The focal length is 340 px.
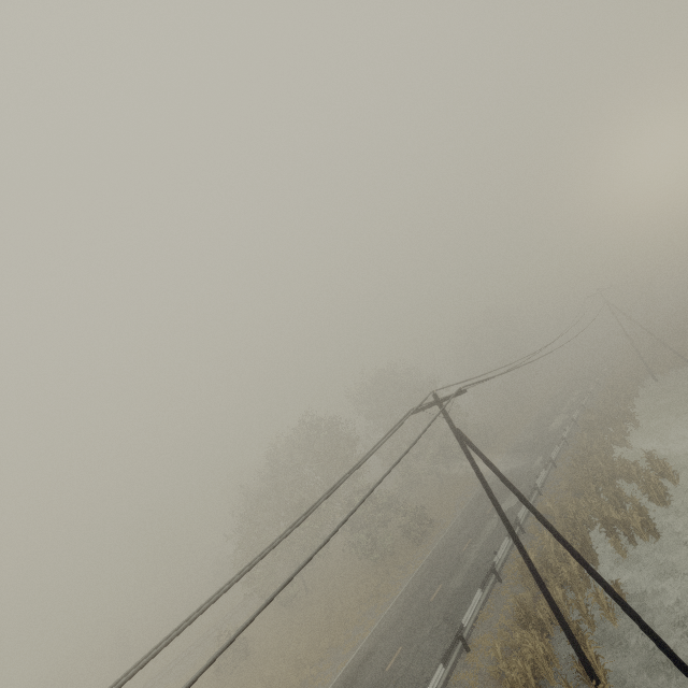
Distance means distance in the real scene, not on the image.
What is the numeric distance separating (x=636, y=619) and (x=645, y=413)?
1248 inches

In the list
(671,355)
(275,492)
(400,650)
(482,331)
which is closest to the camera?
(400,650)

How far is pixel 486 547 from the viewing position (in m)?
24.9

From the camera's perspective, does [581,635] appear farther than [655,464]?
No

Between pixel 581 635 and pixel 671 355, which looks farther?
pixel 671 355

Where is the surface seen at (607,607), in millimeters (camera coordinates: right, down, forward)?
(11484, 11484, 14969)

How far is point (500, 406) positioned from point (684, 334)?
27181 mm

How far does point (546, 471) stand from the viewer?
104 ft

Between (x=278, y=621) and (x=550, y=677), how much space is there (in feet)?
81.3

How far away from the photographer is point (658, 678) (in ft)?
40.8

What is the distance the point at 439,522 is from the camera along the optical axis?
33.6 meters

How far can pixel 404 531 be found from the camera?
104 ft

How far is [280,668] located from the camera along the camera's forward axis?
79.2ft

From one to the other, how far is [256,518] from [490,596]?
23269mm

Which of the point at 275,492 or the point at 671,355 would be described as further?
the point at 671,355

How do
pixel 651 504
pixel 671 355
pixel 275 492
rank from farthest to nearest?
pixel 671 355
pixel 275 492
pixel 651 504

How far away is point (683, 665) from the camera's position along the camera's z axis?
10.2 m
